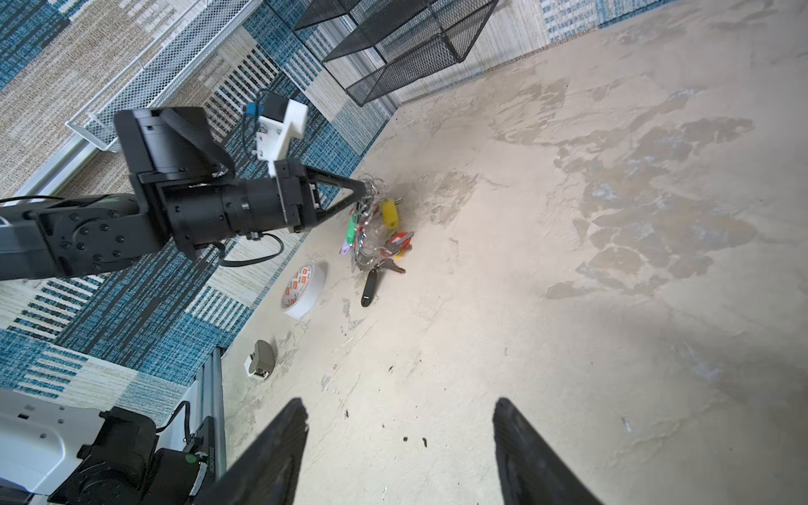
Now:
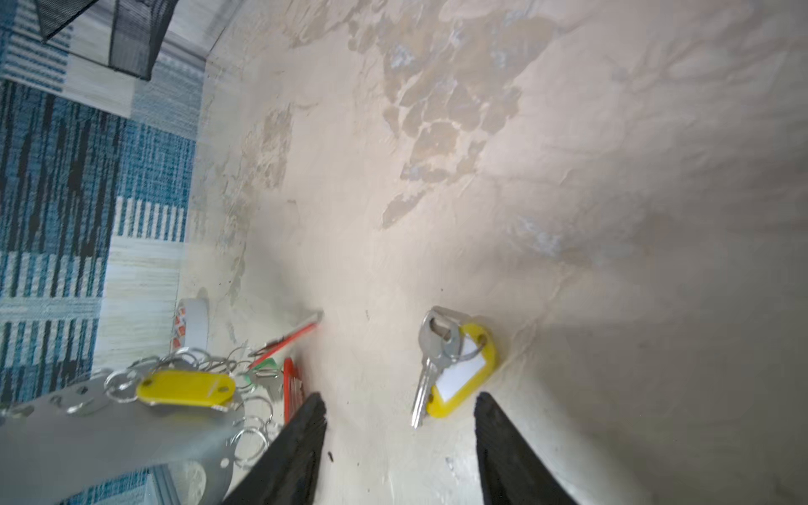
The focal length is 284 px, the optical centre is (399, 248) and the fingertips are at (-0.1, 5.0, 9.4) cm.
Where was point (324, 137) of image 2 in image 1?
[505, 211]
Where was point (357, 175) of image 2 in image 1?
[531, 251]
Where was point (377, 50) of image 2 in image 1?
[581, 177]
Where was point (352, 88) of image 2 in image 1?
[547, 191]
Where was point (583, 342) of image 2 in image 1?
[722, 453]
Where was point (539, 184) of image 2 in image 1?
[712, 328]
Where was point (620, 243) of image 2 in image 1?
[775, 397]
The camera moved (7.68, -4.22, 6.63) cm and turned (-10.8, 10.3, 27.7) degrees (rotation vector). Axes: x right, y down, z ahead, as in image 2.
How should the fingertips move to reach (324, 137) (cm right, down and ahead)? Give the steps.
Match in image 1: (505, 211)
Lens distortion: small
With the camera's turn undone = (505, 211) rotated by (10.8, -10.3, -27.7) degrees = (414, 125)
Shift in x = 414 - 324 = 90 px
Pixels from centre = 414 - 399 = 15 px
Depth = (focal length * move right - pixels from centre * move ahead) / shift = (284 * 7.68 - 15 * 6.63) / 90 = (2181.12 - 99.45) / 90 = 2081.67 / 90 = 23.1 cm
Right of the camera ~ -6.1 cm
Down from the camera ~ -8.5 cm
From the fingertips = (right, down, depth) - fingertips = (-6.1, -8.5, 23.1) - (-0.1, 5.0, 9.4) = (-6.0, -13.5, 13.7) cm
Between the fingers? no
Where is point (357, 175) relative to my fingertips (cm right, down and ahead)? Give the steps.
Match in image 1: (531, 251)
Lens distortion: small
With the camera's turn undone = (531, 251) rotated by (10.8, -10.3, -27.7) degrees = (453, 152)
Shift in x = 453 - 357 = 96 px
Pixels from centre = 453 - 399 = 54 px
Depth = (focal length * move right - pixels from centre * move ahead) / shift = (284 * 7.68 - 54 * 6.63) / 96 = (2181.12 - 358.02) / 96 = 1823.1 / 96 = 19.0 cm
Right of the camera ~ -2.8 cm
Down from the camera ~ -4.6 cm
From the fingertips = (right, down, depth) - fingertips = (-2.8, -4.6, 19.0) - (-0.1, 5.0, 9.4) = (-2.7, -9.6, 9.6) cm
Between the fingers? no
